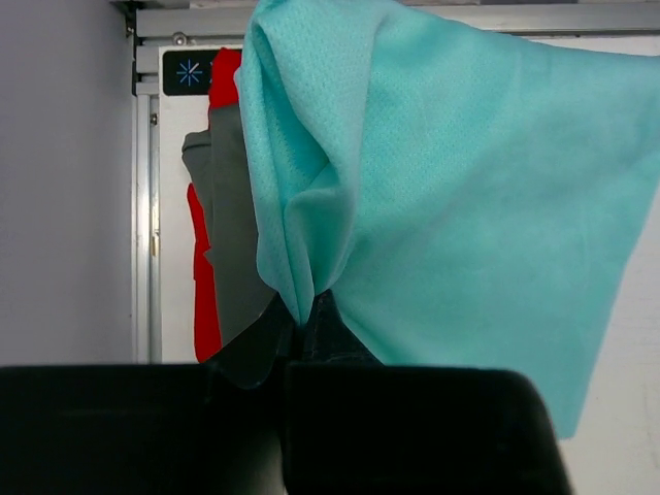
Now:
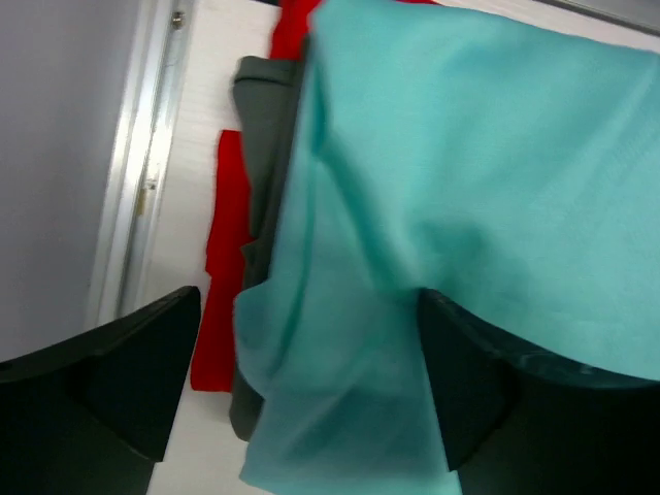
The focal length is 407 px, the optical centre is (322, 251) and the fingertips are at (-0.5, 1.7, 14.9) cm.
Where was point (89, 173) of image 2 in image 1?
[117, 238]
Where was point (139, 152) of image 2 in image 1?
[145, 212]
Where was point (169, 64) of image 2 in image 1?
[153, 149]
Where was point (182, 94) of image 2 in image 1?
[160, 166]
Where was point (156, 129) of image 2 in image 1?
[152, 194]
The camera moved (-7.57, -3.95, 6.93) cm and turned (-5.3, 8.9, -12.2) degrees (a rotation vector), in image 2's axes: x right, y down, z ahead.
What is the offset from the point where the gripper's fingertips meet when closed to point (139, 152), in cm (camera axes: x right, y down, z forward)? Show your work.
In image 1: (145, 212)
Lens distortion: small
Corrected for the turn = (145, 212) rotated by (5.3, -8.9, 12.2) degrees = (78, 121)
Parallax in x = 78 - 139 = -61 px
Pixels from centre = 78 - 322 = -244 px
Depth = (focal length * move right - pixels from centre * move ahead) / parallax = (407 * (-7.57) - (-244) * 6.93) / (-61) = (-3080.99 - (-1690.92)) / (-61) = -1390.07 / (-61) = 22.8 cm
Right of the camera = (x - centre x) * depth / focal length = (139 - 322) * 22.8 / 407 = -10.3 cm
Down from the camera = (y - centre y) * depth / focal length = (152 - 251) * 22.8 / 407 = -5.5 cm
From the fingertips = (right, down, depth) - fingertips = (-10.3, -5.5, 22.8) - (-0.5, 1.7, 14.9) = (-9.8, -7.2, 7.9) cm
Between the fingers? no
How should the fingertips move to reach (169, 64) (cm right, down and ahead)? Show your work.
In image 1: (153, 149)
Lens distortion: small
Corrected for the turn = (153, 149) rotated by (5.3, -8.9, 12.2) degrees = (100, 53)
Parallax in x = 100 - 169 = -69 px
Pixels from centre = 100 - 322 = -222 px
Depth = (focal length * move right - pixels from centre * move ahead) / parallax = (407 * (-7.57) - (-222) * 6.93) / (-69) = (-3080.99 - (-1538.46)) / (-69) = -1542.53 / (-69) = 22.4 cm
Right of the camera: about -8.5 cm
Down from the camera: about -10.4 cm
From the fingertips = (right, down, depth) - fingertips = (-8.5, -10.4, 22.4) - (-0.5, 1.7, 14.9) = (-8.0, -12.1, 7.5) cm
Between the fingers? no
